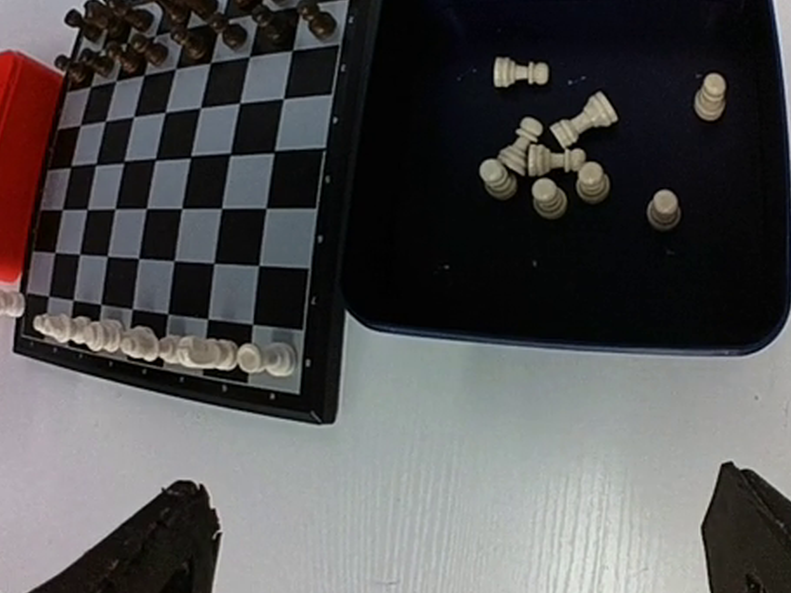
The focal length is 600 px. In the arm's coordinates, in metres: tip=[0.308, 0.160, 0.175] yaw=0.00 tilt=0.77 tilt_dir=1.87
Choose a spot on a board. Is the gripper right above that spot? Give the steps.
Board: at (192, 206)
Going straight down, the gripper lands at: (568, 426)
Gap right in the picture ≈ -0.211 m
Gap up in the picture ≈ 0.119 m
Picture right, in the arm's axes = (cos(yaw), sin(yaw)) = (cos(0.00), sin(0.00)) = (1.000, 0.000)
Picture up, in the arm's axes = (-sin(yaw), cos(yaw)) = (0.000, 1.000)
Move = gap right × picture right + gap up × picture up = -0.211 × (1.000, 0.000) + 0.119 × (0.000, 1.000) = (-0.211, 0.119) m
Target = tip + move = (0.308, 0.160) + (-0.211, 0.119) = (0.097, 0.279) m
Distance to move = √((-0.211)² + 0.119²) = 0.242 m
Lined up (within 0.02 m)? 0.242 ≥ 0.02, so no
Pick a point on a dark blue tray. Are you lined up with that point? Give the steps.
Dark blue tray: at (633, 16)
Going straight down, the gripper lands at: (568, 426)
Gap right in the picture ≈ 0.048 m
Gap up in the picture ≈ 0.203 m
Picture right, in the arm's axes = (cos(yaw), sin(yaw)) = (cos(0.00), sin(0.00)) = (1.000, 0.000)
Picture up, in the arm's axes = (-sin(yaw), cos(yaw)) = (0.000, 1.000)
Move = gap right × picture right + gap up × picture up = 0.048 × (1.000, 0.000) + 0.203 × (0.000, 1.000) = (0.048, 0.203) m
Target = tip + move = (0.308, 0.160) + (0.048, 0.203) = (0.356, 0.363) m
Distance to move = √(0.048² + 0.203²) = 0.209 m
Lined up (within 0.02 m)? 0.209 ≥ 0.02, so no
